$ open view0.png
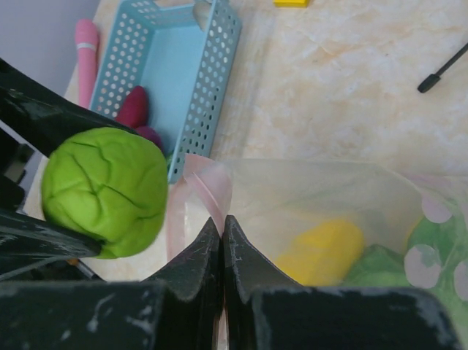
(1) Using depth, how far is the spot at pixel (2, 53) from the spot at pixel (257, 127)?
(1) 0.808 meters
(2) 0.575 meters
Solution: (2) 0.575 meters
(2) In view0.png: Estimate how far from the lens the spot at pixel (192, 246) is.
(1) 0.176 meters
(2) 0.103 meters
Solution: (2) 0.103 meters
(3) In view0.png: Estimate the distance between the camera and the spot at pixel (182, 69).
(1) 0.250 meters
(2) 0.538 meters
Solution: (2) 0.538 meters
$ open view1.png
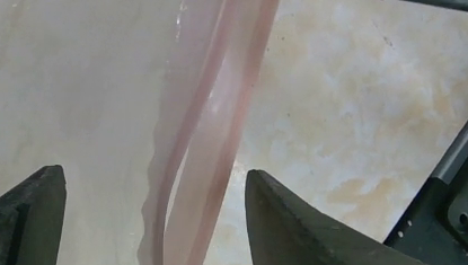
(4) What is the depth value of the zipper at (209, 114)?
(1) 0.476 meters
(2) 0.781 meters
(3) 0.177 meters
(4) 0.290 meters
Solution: (4) 0.290 meters
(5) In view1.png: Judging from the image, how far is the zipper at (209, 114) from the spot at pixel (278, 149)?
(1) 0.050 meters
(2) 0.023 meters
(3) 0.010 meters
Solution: (1) 0.050 meters
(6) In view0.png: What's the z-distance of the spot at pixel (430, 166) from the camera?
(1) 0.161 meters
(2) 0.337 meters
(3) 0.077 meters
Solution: (2) 0.337 meters
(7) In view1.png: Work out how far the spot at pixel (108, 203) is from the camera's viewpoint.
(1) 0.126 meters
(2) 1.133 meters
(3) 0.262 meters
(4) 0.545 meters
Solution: (3) 0.262 meters
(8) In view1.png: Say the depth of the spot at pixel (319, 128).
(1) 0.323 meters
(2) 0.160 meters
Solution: (1) 0.323 meters
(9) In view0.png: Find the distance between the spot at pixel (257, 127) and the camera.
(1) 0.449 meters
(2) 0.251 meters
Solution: (1) 0.449 meters
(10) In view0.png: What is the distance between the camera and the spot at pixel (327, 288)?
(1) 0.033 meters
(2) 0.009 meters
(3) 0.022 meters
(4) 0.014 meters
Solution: (1) 0.033 meters
